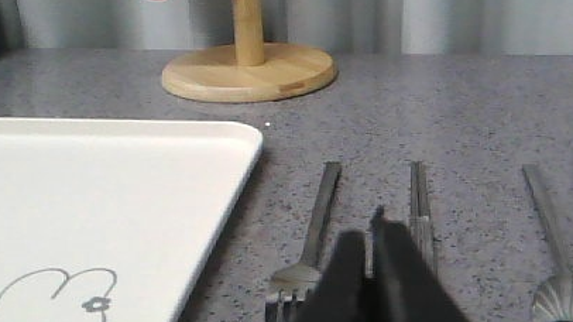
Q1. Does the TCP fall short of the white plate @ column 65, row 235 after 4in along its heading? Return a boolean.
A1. true

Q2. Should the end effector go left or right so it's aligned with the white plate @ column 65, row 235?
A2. left

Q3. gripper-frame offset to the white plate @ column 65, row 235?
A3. 6.1in to the left; 4.8in down; 8.1in forward

